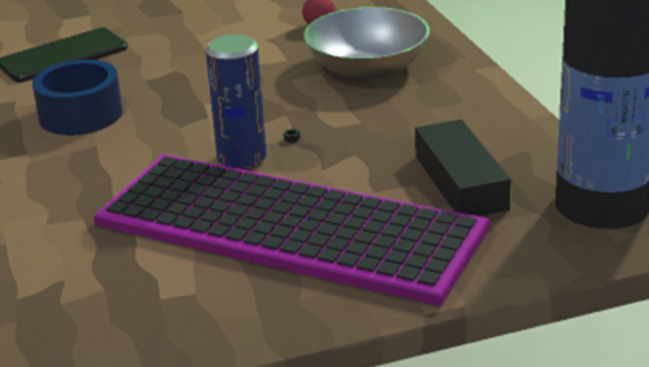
What's the depth of the spot at pixel (351, 125) in this frame? I need it in meters.
=> about 1.359 metres
From this vantage point, how far off is the bowl at (367, 39)? I need it in meters.
=> about 1.521 metres
distance from camera to the bottle at (612, 67)? I need it in meters.
=> about 1.077 metres
